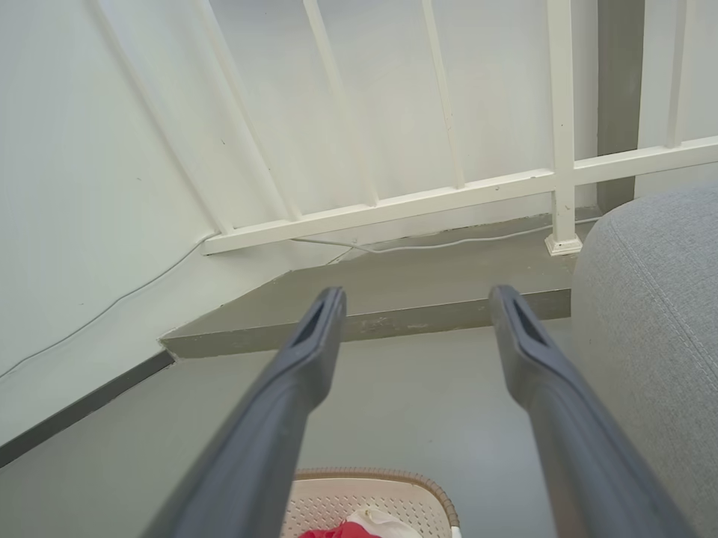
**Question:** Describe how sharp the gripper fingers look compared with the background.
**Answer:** blurrier than the background

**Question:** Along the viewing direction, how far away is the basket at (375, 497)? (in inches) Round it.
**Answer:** 17 inches

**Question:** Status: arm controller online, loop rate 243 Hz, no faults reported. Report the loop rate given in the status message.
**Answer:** 243 Hz

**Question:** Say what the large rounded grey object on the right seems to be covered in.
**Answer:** woven fabric

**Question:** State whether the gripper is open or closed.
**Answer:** open

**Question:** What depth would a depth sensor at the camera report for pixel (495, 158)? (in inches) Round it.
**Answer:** 35 inches

